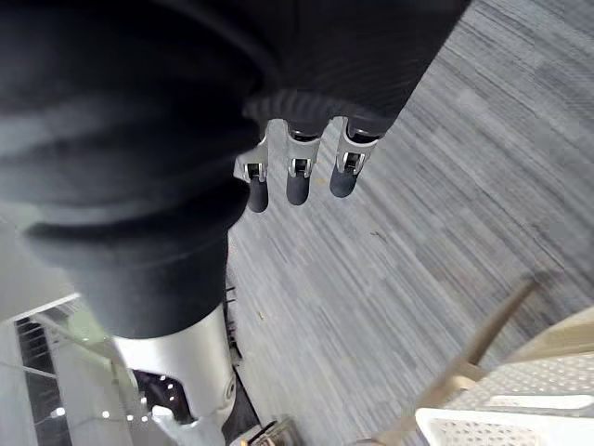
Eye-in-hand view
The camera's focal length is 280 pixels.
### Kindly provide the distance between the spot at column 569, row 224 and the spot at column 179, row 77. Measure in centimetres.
Approx. 80.3 centimetres.

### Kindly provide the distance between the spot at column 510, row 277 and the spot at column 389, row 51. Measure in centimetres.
Approx. 87.3 centimetres.

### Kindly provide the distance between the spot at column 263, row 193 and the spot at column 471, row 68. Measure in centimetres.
Approx. 70.4 centimetres.

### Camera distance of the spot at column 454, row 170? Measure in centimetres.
Approx. 74.3 centimetres.

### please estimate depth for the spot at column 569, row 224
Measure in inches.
Approx. 22.6 inches.

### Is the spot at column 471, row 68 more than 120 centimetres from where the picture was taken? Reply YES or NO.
NO.

